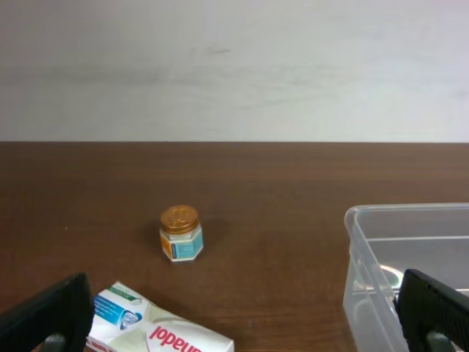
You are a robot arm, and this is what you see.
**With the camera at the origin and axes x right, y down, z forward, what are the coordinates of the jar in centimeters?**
-6.9, 5.2, 32.4

